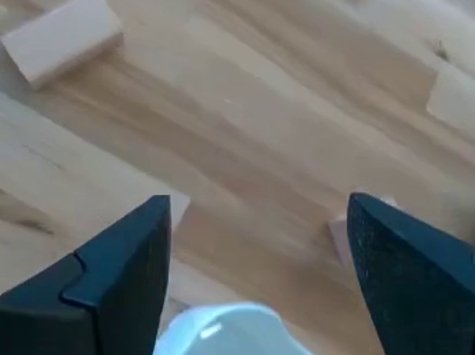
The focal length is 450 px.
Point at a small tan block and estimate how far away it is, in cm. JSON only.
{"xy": [75, 31], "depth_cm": 25.5}
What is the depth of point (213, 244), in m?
0.26
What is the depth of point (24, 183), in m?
0.24
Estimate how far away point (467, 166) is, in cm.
31.6
